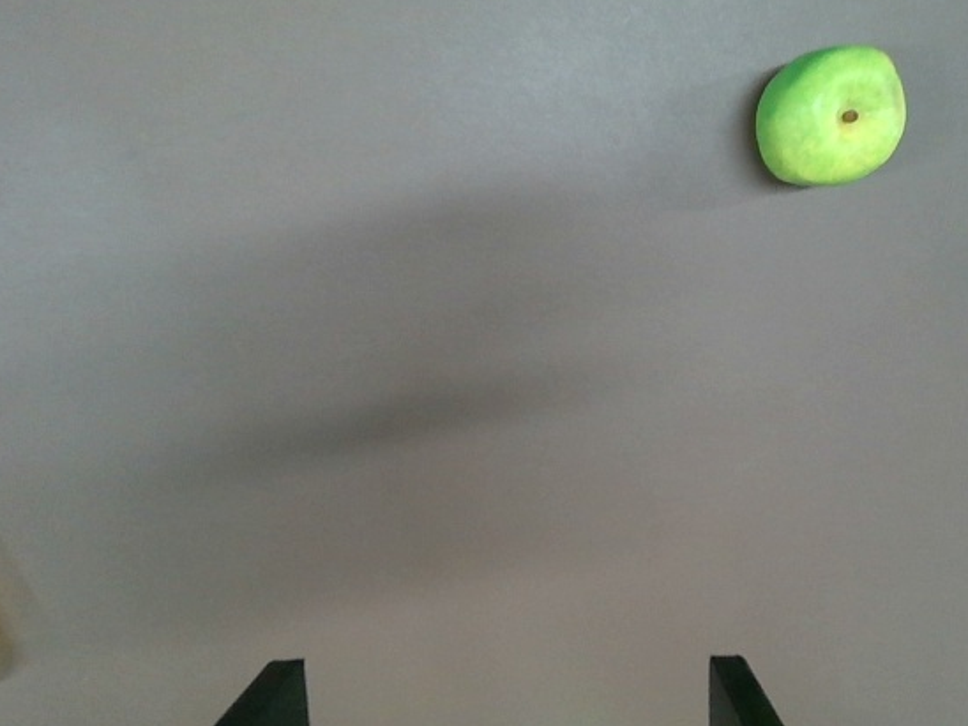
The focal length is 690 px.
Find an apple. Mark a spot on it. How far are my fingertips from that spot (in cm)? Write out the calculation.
Where the fingertips would meet: at (508, 670), depth ≈ 16.4 cm
Apple: at (832, 115), depth ≈ 39.0 cm
Forward = object depth - fingertip depth = 39.0 - 16.4 = 22.6 cm
Right of the fingertips ≈ 17.1 cm
Down from the fingertips ≈ -23.5 cm
Total distance = sqrt(forward^2 + right^2 + down^2) = sqrt(22.6^2 + 17.1^2 + (-23.5)^2) = 36.8 cm
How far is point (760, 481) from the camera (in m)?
0.55
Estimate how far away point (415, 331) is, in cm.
48.7
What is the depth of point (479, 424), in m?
0.52
